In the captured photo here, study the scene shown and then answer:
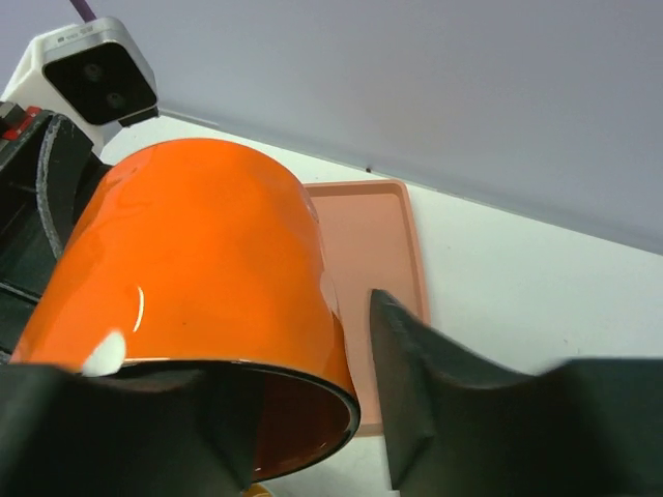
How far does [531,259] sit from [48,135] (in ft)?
1.762

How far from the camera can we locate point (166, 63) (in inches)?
28.18

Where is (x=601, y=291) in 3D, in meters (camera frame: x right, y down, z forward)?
(0.338, 0.055, 0.502)

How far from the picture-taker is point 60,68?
19.7 centimetres

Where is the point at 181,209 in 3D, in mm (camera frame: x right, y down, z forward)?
(-38, -10, 105)

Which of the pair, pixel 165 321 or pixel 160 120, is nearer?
pixel 165 321

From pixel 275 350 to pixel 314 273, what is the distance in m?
0.031

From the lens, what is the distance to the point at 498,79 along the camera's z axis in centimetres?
46.2

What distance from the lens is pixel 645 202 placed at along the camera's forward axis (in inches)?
19.63

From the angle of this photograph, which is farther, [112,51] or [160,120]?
[160,120]

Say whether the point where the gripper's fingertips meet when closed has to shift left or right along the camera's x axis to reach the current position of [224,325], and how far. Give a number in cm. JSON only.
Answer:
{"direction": "left", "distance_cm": 1.9}

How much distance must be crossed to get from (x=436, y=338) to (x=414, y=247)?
441 mm

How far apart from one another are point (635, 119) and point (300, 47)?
40.8 cm

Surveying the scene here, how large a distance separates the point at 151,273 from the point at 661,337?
0.571m

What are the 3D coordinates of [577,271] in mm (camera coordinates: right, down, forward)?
(320, 32, 521)

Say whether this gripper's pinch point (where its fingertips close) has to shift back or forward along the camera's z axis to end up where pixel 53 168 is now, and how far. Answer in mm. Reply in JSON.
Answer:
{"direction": "forward", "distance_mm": 20}

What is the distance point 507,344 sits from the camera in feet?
1.568

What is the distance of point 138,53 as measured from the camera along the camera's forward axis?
0.702 ft

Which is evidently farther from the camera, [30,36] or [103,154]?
[103,154]

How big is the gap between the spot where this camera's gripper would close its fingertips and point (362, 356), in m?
0.346

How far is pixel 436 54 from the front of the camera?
47.2 cm

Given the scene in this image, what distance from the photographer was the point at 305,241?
0.394 feet

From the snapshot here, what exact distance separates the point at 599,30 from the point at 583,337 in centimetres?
32.6

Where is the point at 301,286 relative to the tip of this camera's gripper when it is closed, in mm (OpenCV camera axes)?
(-4, -8, -42)

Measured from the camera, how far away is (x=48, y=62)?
193 millimetres

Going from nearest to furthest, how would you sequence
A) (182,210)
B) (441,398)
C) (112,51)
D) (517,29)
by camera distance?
1. (441,398)
2. (182,210)
3. (112,51)
4. (517,29)

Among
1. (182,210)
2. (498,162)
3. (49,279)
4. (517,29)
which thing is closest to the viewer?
(182,210)
